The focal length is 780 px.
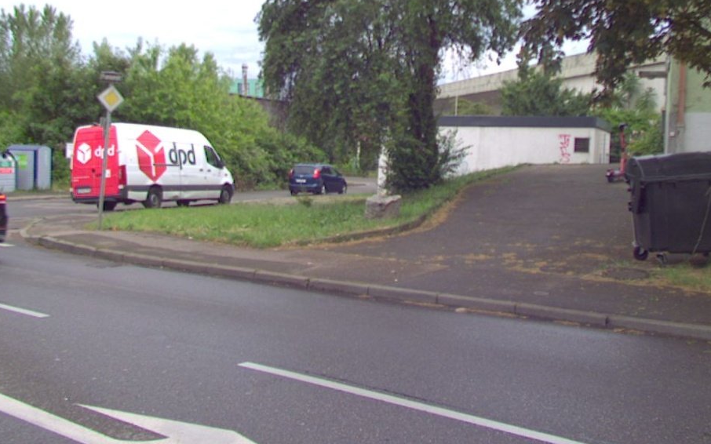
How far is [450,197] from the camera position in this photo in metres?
16.3

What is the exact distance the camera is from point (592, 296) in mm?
8819

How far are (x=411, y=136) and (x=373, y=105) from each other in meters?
3.21

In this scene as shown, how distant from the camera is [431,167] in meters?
18.7

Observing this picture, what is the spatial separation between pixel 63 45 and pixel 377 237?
1359 inches

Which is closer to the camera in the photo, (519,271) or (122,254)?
(519,271)

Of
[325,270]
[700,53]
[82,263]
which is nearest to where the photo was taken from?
[325,270]

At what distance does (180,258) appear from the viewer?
12344 mm

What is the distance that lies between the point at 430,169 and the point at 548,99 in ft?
95.9

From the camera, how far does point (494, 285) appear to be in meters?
9.58

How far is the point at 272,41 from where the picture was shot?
57.9ft

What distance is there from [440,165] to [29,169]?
20.6m

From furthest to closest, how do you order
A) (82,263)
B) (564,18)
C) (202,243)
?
(202,243)
(82,263)
(564,18)

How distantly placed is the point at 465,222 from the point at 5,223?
25.2 ft

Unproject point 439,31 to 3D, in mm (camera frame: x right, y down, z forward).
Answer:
(1739, -3830, 15980)

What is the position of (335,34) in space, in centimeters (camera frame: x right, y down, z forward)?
(-42, -387, 1629)

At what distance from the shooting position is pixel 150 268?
12.1 m

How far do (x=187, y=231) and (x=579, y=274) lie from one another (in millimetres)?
8196

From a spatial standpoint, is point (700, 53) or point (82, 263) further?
point (82, 263)

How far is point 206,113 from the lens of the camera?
40.7m

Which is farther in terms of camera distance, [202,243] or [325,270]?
[202,243]

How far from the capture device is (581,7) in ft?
28.7

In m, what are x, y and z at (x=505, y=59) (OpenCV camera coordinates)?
(3.76, -3.97, 19.38)
